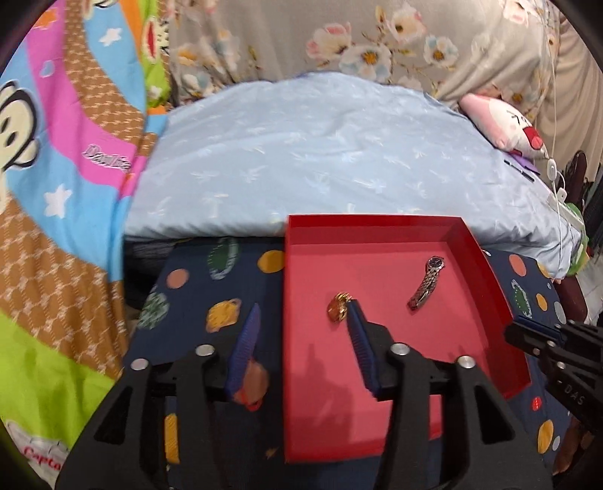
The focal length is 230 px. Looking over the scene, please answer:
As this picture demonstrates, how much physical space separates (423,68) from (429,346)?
1052mm

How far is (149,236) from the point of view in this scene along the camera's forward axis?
0.911 ft

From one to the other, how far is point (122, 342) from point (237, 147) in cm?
38.0

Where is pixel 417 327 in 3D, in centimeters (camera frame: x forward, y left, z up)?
(21.8, -12.6, -9.0)

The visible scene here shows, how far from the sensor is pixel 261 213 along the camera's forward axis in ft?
0.93

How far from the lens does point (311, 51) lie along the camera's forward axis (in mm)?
683

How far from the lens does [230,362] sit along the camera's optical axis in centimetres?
7.3

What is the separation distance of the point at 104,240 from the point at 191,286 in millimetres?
159

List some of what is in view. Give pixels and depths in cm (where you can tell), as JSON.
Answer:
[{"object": "pink soft toy", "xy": [501, 124]}, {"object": "gold chain", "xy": [339, 307]}, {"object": "red tray", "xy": [486, 264], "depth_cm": 21.5}, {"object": "big light blue pillow", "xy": [320, 158], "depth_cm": 37.5}, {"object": "dark blue planet sheet", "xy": [196, 294], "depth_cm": 25.1}]

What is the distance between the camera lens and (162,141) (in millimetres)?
451

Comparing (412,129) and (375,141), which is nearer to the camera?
(375,141)

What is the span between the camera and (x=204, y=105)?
0.62m

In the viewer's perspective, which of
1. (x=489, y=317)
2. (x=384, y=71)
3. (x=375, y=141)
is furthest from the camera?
(x=384, y=71)

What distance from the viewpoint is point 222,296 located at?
25.0 cm

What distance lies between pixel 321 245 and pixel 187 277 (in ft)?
0.58

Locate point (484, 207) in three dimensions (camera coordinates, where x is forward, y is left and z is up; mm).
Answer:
(313, -324, 66)

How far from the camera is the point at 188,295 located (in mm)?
250

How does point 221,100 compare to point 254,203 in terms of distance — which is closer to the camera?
point 254,203
